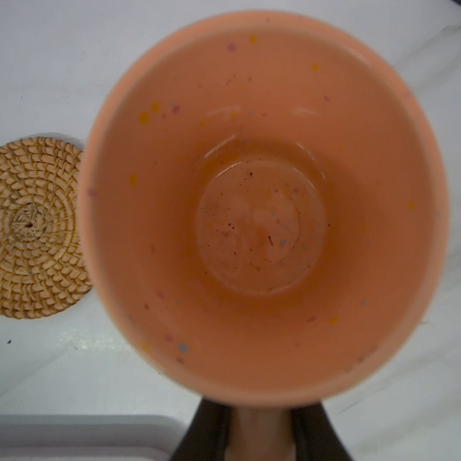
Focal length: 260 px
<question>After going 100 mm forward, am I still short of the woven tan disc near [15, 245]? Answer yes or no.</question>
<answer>no</answer>
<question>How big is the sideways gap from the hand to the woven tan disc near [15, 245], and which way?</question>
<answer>0.15 m to the left</answer>
